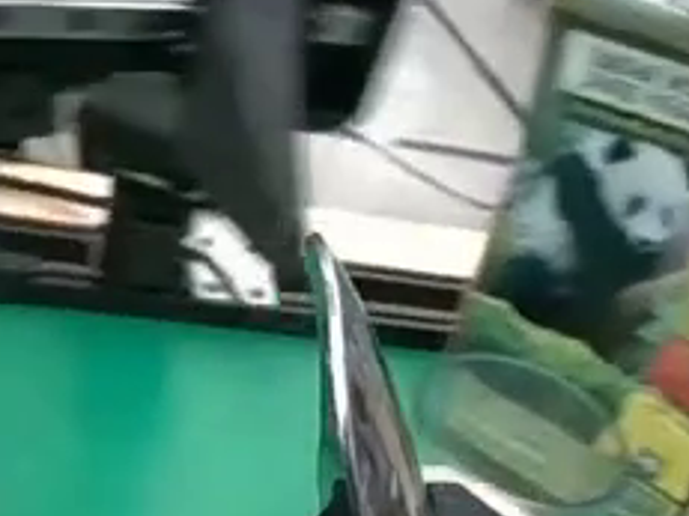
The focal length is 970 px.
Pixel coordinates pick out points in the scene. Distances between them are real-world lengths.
(1) Give an estimate of the distance between the point at [505, 16] and the point at [16, 487]. Reply in plain English.
Solution: I'd say 4498 mm.
(2) How far is it from the point at [374, 502] over to the point at [55, 260]? Reply in plain English.
Solution: About 559 mm, straight-line.
(3) Compare the depth of the point at [374, 502] and the point at [16, 487]; which is closer to the camera? Reply in plain English.
Solution: The point at [374, 502], I think.
(4) Is the point at [618, 135] or the point at [40, 249] the nearer one? Reply in plain English.
Solution: It's the point at [618, 135].
(5) Let me know whether the point at [451, 258] is farther from the camera than 440 mm. Reply YES or NO.
Solution: YES.
(6) Which is farther from the spot the photo was taken from, the point at [55, 260] or the point at [505, 16]? Reply in plain English.
Solution: Probably the point at [505, 16].
